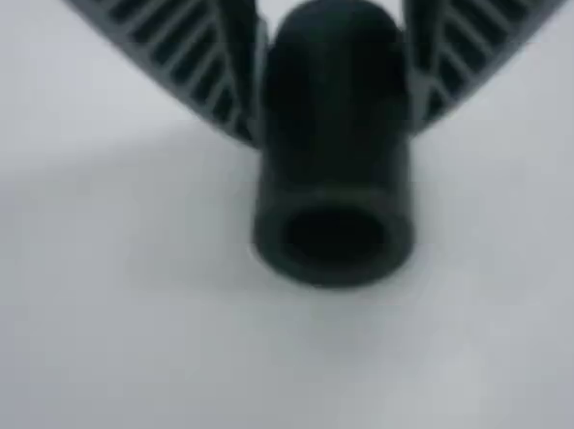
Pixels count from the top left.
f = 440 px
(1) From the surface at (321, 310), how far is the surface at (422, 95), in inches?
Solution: 4 in
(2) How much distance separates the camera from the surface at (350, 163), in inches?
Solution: 3 in
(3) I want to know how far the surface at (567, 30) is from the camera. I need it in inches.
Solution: 4 in
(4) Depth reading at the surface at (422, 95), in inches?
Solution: 3 in
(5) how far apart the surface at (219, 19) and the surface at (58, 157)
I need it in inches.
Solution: 3 in
